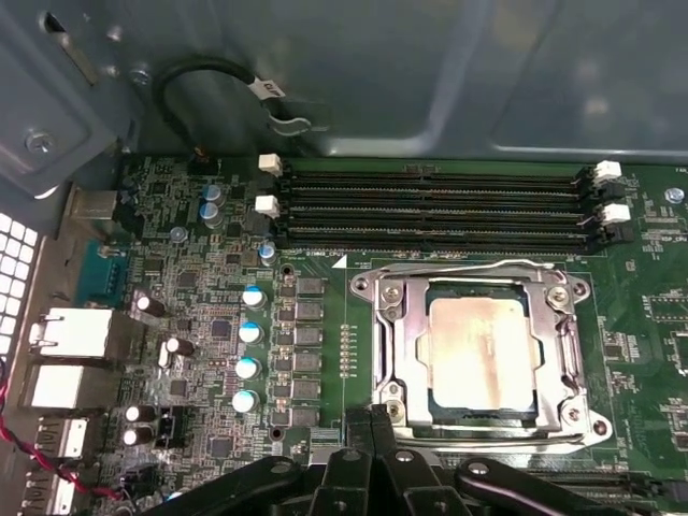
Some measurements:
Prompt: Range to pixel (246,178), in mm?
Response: 200 millimeters

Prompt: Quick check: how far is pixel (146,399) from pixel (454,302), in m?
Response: 0.129 meters

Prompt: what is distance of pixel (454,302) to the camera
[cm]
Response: 17.3 centimeters

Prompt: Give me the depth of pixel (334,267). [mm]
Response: 186 millimeters

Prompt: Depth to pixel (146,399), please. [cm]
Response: 16.8 centimeters

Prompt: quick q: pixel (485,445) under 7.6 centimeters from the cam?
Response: no

